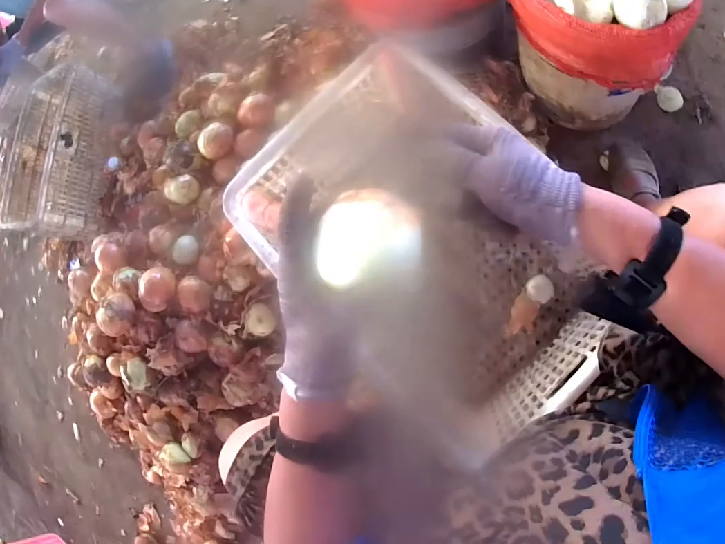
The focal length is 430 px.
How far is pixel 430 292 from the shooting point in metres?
0.766

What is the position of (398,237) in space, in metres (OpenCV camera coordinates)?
(0.025, -0.024, 0.296)

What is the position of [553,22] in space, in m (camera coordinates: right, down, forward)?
(0.241, -0.313, 0.432)

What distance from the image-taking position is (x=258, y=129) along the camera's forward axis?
3.074 ft

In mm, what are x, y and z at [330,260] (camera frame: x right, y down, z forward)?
(-23, -8, 306)

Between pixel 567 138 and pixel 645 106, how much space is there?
221 millimetres

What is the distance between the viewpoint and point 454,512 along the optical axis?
0.900 ft

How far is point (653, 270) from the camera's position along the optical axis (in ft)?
0.830

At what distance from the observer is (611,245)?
266mm

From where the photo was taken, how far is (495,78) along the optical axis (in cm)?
72.8

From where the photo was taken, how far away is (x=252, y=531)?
0.370 meters

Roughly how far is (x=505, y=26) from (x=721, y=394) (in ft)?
2.271

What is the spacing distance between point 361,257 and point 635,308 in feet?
0.742

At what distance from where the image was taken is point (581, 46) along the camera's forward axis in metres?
0.435

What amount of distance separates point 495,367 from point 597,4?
60.7 cm

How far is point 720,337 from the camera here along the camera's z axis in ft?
0.753
